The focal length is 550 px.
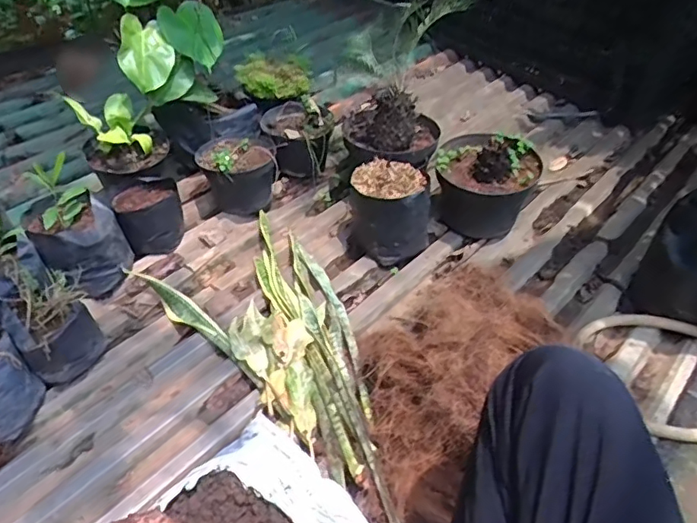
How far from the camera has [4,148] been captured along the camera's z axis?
52.67 inches

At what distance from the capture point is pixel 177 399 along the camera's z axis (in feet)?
2.838

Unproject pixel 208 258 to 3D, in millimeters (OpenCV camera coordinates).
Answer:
(-282, -7, 1112)

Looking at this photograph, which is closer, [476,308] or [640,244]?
[476,308]

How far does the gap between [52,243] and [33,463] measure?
1.173 feet

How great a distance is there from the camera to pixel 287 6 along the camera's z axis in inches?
72.23

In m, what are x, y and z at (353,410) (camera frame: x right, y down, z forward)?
(0.007, 0.222, 0.824)

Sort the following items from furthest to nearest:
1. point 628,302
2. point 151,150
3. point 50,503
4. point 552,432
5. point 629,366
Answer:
point 151,150 → point 628,302 → point 629,366 → point 50,503 → point 552,432

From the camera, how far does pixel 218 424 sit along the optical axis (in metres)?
0.825

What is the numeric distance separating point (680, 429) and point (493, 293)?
0.340 metres

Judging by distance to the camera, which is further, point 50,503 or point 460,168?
point 460,168

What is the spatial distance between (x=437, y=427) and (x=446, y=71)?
136.9 centimetres

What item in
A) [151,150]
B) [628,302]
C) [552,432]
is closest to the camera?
[552,432]

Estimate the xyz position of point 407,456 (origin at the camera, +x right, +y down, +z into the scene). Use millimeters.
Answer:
(79, 262, 745)

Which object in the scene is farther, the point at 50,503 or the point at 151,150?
the point at 151,150

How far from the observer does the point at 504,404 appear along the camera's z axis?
48.8 centimetres

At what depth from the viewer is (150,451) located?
2.646 ft

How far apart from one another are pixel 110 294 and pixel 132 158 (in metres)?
0.291

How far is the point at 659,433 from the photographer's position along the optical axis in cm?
82.3

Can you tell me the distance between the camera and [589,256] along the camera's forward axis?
111.3cm

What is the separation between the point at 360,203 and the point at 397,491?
1.749ft

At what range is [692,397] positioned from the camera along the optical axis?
2.909ft

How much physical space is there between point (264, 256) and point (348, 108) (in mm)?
634
